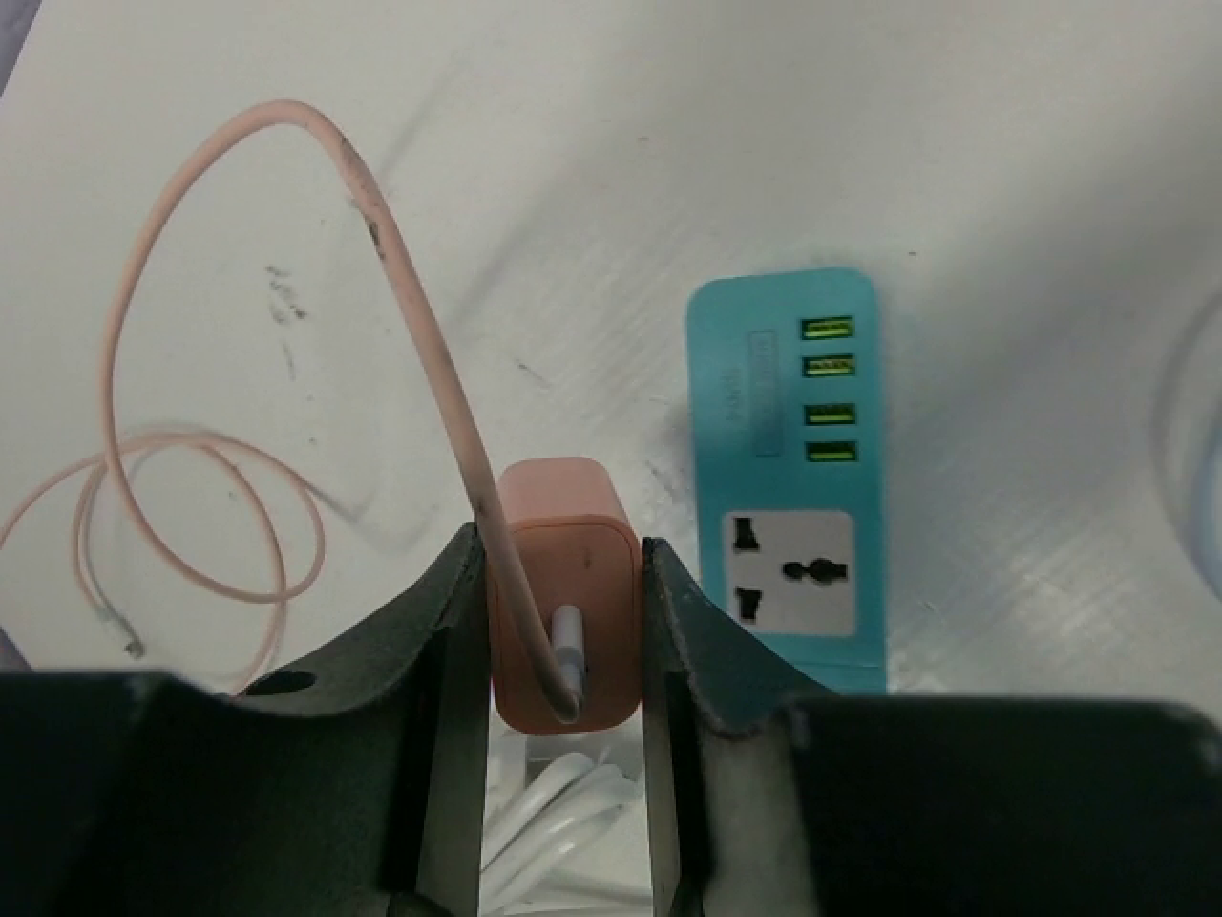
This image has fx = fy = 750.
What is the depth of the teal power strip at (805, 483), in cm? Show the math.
Actual size ~ 4.8 cm
Opposite edges: (697, 489), (883, 479)
Size in the image = sqrt((883 - 697)**2 + (489 - 479)**2) = 186 px
Distance from the camera = focal length * actual size / size in the image = 750 * 4.8 / 186 = 19.4 cm
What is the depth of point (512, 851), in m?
0.235
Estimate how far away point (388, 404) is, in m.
0.274
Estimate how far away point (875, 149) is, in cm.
20.6
